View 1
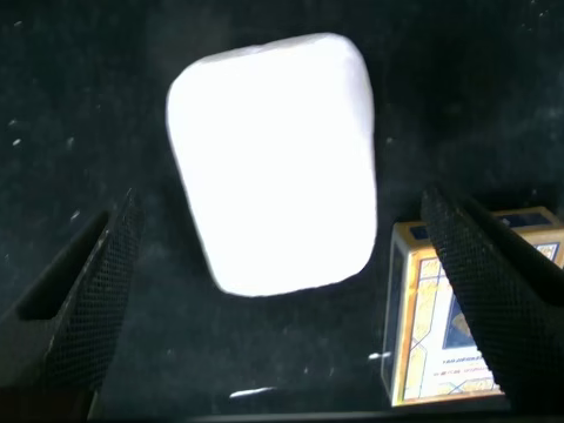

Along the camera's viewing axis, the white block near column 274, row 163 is 11.3 centimeters out.
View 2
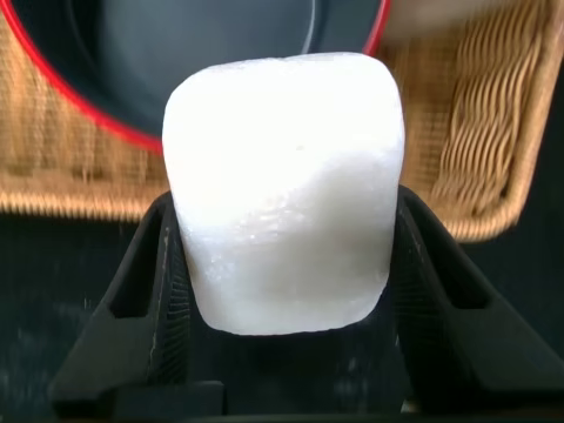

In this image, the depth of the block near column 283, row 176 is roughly 8.9 centimeters.
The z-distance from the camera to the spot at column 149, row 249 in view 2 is 9.1 centimeters.
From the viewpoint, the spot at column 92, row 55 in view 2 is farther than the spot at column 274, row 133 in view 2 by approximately 7.8 centimeters.
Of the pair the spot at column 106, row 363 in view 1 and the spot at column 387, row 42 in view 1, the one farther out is the spot at column 387, row 42 in view 1.
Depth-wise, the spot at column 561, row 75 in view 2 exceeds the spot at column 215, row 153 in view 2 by 17.4 centimeters.
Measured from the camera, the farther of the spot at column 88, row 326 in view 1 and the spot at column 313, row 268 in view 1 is the spot at column 313, row 268 in view 1.
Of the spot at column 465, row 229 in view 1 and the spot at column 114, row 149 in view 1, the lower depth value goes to the spot at column 465, row 229 in view 1.
